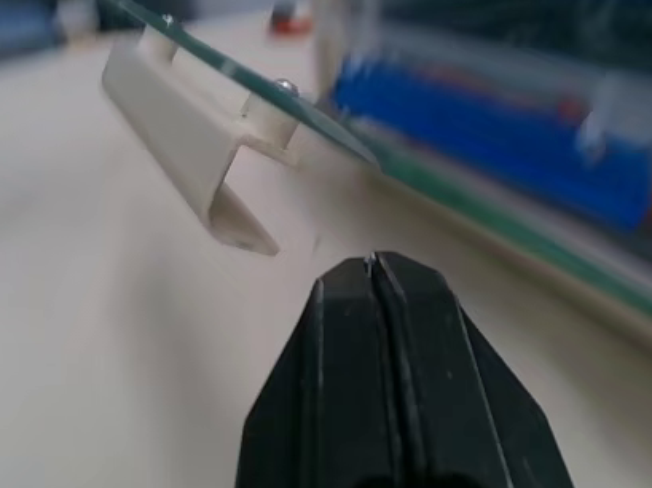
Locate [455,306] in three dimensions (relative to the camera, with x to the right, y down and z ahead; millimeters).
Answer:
(15, 7, 75)

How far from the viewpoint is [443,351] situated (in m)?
0.068

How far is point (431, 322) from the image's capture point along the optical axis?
0.071 meters

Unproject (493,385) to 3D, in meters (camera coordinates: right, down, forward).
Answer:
(0.018, 0.015, 0.066)

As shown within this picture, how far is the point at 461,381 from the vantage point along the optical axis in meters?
0.065

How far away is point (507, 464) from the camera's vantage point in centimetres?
5.9

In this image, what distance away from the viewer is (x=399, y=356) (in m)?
0.066

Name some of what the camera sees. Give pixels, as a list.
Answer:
- glass door [223,59]

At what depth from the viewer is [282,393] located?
65 millimetres

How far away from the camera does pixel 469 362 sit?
0.067 metres

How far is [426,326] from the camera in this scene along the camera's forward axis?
0.231 ft
